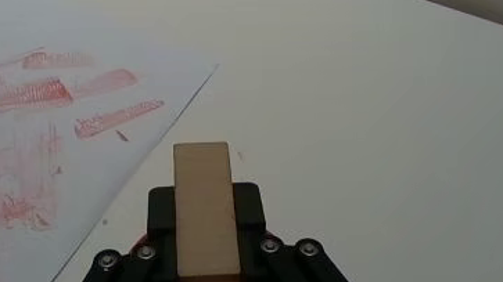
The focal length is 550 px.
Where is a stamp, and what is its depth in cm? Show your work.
Pixel: (204, 206)
Opposite edges: (175, 230), (238, 226)
Size in the image = √((238 - 175)² + (230 - 226)²) = 63 px
Physical size ≈ 1.7 cm
Depth = focal length · physical size / size in the image = 550 · 1.7 / 63 = 14.8 cm
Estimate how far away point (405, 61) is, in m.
0.284
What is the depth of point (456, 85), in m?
0.275
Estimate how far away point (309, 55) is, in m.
0.279
